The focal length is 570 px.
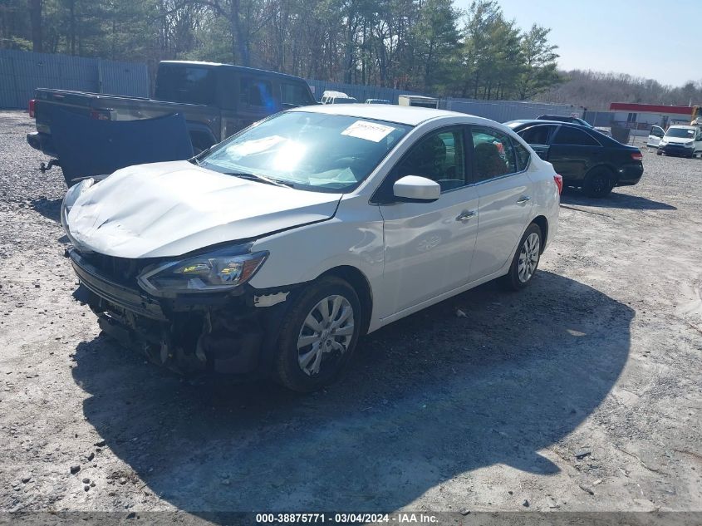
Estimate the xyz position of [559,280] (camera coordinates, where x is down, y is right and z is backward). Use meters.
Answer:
(0.21, 2.47, -6.78)

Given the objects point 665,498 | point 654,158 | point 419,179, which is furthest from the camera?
point 654,158

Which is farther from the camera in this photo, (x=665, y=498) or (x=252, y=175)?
(x=252, y=175)

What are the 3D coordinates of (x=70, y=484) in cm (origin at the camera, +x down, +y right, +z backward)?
(108, -137, -280)

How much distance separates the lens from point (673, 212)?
12.4 m

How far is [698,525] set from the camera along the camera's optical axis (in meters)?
2.90

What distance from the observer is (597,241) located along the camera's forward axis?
351 inches

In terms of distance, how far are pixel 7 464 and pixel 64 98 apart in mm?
6292

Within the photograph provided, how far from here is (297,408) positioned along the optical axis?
11.9 feet

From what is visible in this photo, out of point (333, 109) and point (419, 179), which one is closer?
point (419, 179)

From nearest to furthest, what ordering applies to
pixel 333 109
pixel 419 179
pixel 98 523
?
1. pixel 98 523
2. pixel 419 179
3. pixel 333 109

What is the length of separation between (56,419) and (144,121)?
4.97m

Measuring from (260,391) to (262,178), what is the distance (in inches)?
58.6

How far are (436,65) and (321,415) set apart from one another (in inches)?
1812

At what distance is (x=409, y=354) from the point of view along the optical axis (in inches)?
178

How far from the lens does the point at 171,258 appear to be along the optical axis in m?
3.13

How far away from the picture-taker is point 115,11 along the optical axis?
1423 inches

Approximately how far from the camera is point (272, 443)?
324 centimetres

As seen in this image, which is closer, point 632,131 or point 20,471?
point 20,471

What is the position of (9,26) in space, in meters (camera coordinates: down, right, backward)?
(-15.24, -21.98, -36.91)

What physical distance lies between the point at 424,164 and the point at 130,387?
2.63 meters

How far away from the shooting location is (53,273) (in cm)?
552

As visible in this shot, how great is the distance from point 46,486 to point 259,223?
5.59ft
